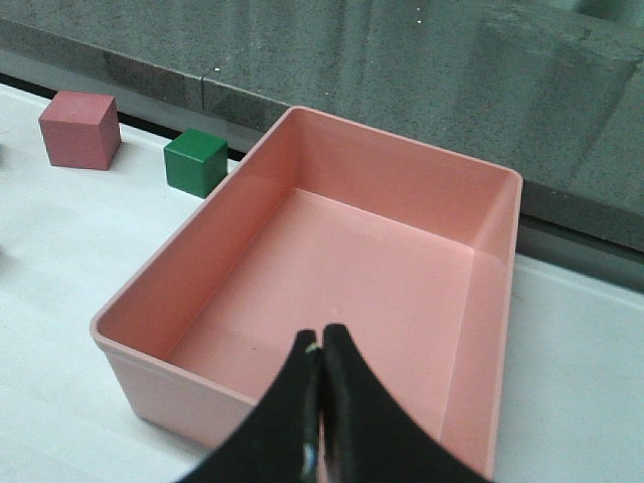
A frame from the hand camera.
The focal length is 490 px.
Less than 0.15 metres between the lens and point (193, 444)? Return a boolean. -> false
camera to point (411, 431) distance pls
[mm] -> 72 millimetres
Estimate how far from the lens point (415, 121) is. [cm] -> 53.5 centimetres
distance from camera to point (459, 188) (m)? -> 0.495 metres
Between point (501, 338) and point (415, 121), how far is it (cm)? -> 27.9 centimetres
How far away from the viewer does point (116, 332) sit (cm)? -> 31.2 centimetres
